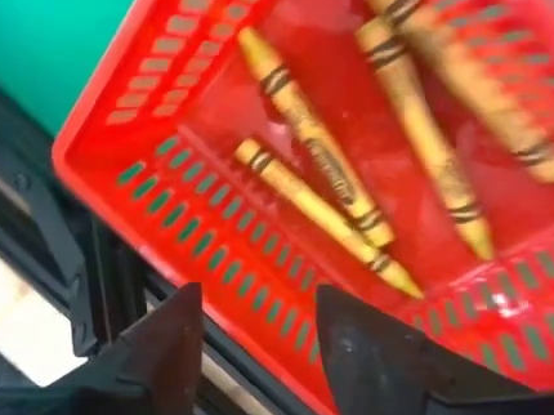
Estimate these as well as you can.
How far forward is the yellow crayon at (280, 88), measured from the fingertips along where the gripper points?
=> about 56 mm
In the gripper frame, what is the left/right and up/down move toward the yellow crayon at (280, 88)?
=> 10 mm right / 52 mm up
